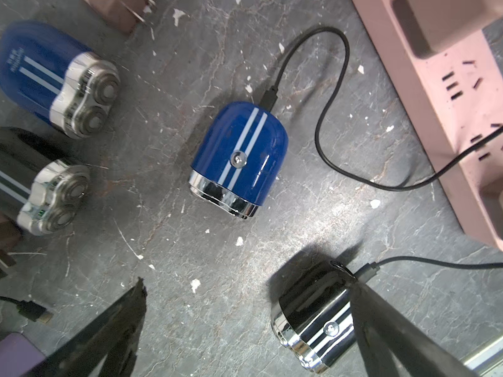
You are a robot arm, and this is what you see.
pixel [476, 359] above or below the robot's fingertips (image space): below
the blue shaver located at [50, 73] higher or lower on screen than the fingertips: higher
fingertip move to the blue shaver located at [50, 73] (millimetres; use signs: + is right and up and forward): (-121, 84, 81)
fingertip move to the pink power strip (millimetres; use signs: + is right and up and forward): (128, 76, 79)
